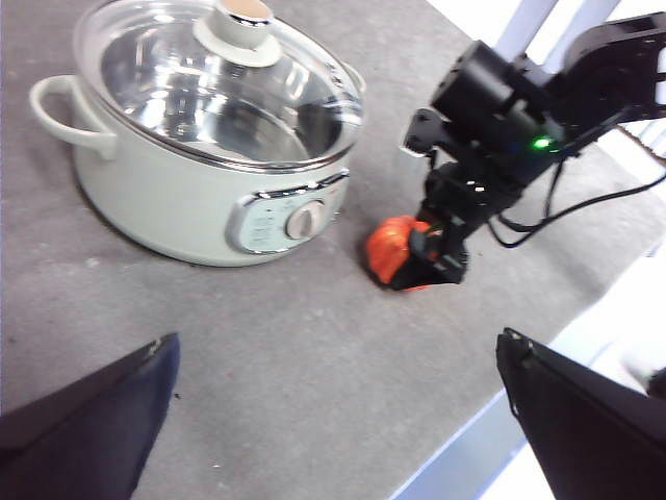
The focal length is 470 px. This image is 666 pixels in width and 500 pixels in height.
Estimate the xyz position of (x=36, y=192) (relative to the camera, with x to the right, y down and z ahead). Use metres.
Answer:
(-0.276, -0.053, 0.432)

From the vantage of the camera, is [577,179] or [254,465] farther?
[577,179]

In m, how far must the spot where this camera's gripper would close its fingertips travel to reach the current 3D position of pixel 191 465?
0.262

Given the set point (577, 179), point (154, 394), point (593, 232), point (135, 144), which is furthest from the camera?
point (577, 179)

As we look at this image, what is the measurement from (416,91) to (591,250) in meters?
0.376

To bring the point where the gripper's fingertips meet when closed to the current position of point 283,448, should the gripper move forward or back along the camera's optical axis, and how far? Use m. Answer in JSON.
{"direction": "forward", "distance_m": 0.233}

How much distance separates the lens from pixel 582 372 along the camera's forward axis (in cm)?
10.3

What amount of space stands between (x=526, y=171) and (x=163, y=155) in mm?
277

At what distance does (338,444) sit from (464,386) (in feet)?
0.470

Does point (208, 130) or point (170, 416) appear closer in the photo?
point (170, 416)

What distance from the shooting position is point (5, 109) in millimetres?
479

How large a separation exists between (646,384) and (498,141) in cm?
36.6

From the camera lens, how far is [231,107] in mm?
501

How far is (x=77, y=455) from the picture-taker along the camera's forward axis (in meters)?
0.087

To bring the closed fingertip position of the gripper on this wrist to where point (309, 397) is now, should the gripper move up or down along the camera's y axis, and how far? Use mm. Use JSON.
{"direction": "down", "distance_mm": 97}

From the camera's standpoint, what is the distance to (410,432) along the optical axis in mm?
407

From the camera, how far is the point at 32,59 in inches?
21.12

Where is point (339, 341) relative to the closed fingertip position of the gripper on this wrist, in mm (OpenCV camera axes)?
(-1, 58, 308)

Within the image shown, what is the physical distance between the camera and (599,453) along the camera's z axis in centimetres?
9.1

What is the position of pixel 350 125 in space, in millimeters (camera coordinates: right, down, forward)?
(9, -118, 446)

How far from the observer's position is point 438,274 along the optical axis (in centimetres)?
45.7

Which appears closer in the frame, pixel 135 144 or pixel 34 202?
pixel 135 144

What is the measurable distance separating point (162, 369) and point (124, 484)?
1.02 inches

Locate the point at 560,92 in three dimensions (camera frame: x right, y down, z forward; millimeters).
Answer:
(157, -113, 339)

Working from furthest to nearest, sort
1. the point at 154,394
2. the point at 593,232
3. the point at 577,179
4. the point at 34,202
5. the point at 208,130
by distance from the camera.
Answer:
1. the point at 577,179
2. the point at 593,232
3. the point at 208,130
4. the point at 34,202
5. the point at 154,394

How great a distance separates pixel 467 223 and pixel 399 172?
229 mm

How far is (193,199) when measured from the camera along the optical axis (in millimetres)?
361
